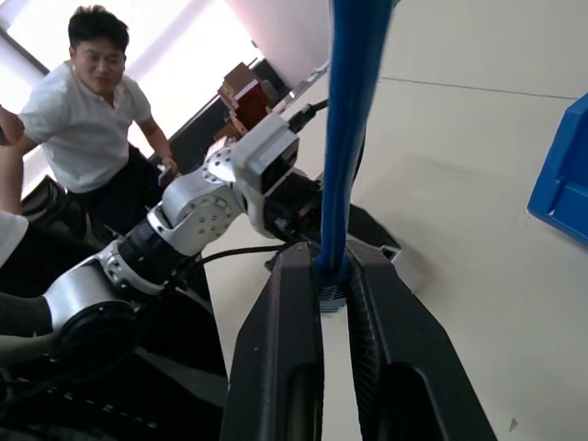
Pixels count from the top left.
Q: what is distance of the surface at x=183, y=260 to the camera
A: 33.1cm.
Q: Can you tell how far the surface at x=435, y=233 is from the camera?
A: 29.1cm.
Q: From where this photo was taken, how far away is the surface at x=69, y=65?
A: 99.9cm.
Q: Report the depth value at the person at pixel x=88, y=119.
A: 102.0cm.
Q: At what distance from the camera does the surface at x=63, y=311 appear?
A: 29.8cm.
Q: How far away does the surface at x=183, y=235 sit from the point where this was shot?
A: 31.3cm.
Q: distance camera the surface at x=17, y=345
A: 27.5cm.
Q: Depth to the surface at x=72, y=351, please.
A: 29.9cm.
